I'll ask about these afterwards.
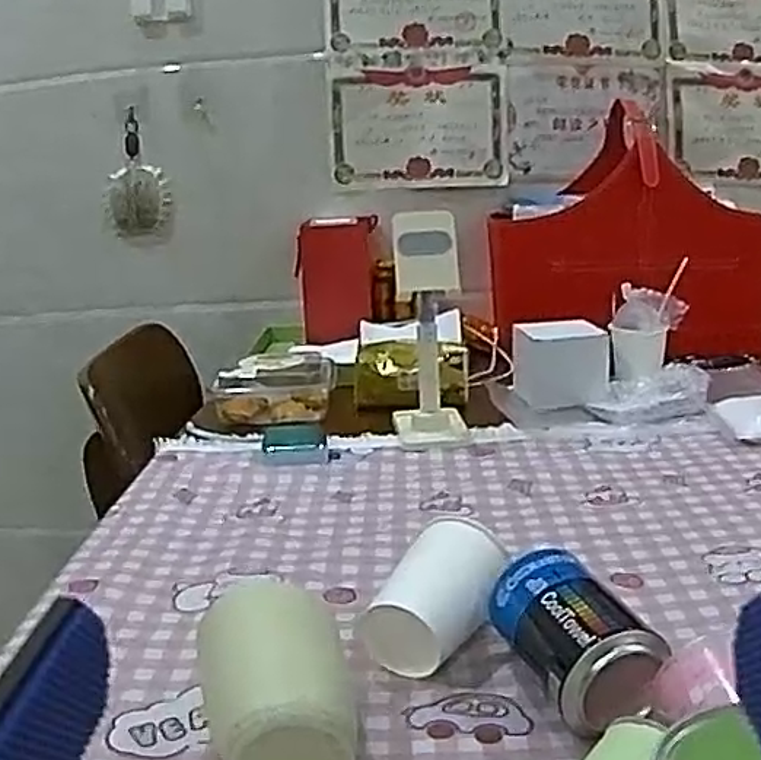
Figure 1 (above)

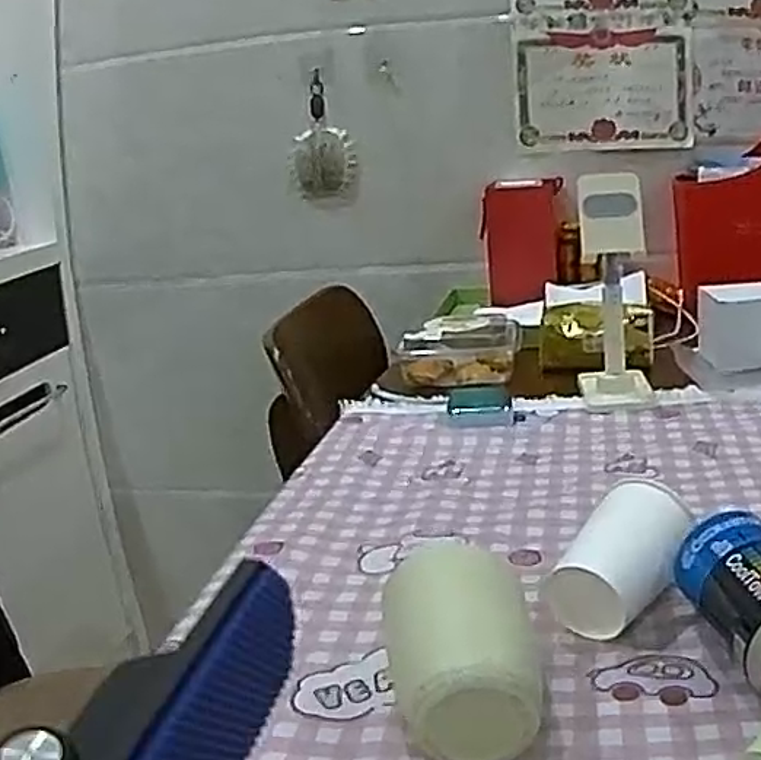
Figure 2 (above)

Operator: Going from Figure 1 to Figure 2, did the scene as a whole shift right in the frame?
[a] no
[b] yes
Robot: [b]
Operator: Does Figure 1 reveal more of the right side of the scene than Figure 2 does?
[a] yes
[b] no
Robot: [a]
